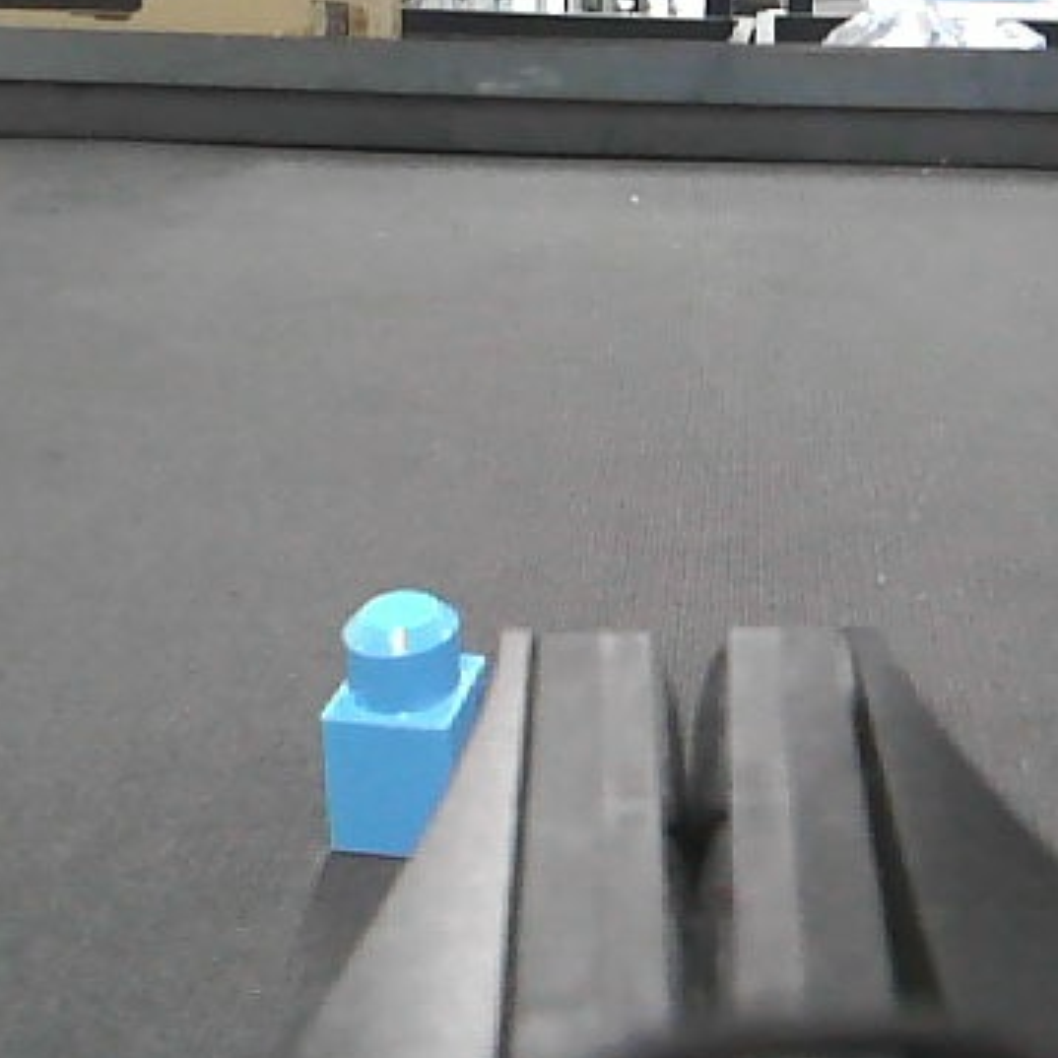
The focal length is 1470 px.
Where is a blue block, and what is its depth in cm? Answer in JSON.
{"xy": [400, 725], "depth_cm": 33.2}
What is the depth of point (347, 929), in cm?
32.4
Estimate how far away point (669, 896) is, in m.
0.084
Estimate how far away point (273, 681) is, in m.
0.415
